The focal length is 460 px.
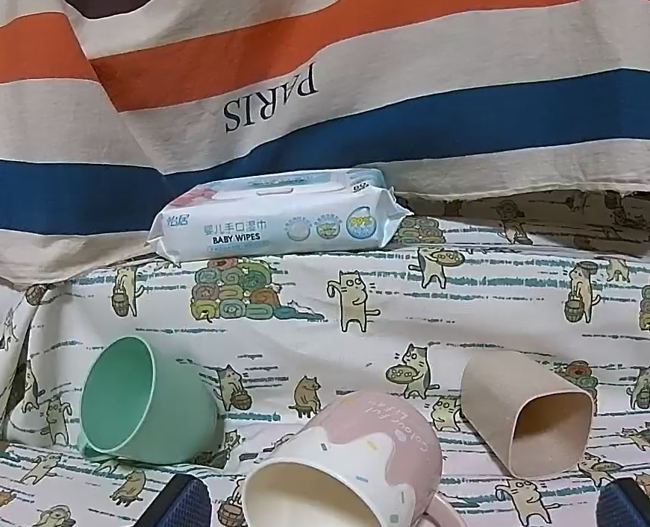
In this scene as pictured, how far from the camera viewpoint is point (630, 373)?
0.362 meters

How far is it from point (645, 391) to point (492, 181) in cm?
26.5

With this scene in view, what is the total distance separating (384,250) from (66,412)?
1.160ft

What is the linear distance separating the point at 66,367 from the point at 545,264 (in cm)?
46.0

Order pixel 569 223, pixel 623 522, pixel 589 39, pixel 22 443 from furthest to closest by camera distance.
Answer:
1. pixel 569 223
2. pixel 22 443
3. pixel 589 39
4. pixel 623 522

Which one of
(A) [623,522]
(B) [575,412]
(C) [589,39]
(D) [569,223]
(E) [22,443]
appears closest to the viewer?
(A) [623,522]

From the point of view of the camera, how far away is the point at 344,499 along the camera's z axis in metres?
0.211

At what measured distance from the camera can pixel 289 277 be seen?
379mm

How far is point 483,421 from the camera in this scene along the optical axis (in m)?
0.321

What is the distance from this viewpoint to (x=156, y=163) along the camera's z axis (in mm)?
454

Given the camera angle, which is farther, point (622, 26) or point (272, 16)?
point (272, 16)

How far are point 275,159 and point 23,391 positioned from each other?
1.142ft

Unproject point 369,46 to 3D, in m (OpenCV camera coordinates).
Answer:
(0.034, -0.212, 0.410)

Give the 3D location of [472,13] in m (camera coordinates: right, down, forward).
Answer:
(0.124, -0.242, 0.372)

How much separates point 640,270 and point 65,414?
0.579 metres

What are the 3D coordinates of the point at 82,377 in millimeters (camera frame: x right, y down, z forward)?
(-246, 101, 404)

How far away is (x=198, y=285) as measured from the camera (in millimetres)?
377

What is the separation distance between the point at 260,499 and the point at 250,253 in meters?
0.215

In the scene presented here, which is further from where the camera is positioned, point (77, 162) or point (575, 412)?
point (77, 162)

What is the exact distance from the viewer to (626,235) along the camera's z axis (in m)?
0.448

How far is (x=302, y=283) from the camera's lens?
37.8cm

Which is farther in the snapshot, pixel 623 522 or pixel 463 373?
pixel 463 373

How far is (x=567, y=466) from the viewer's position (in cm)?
28.6
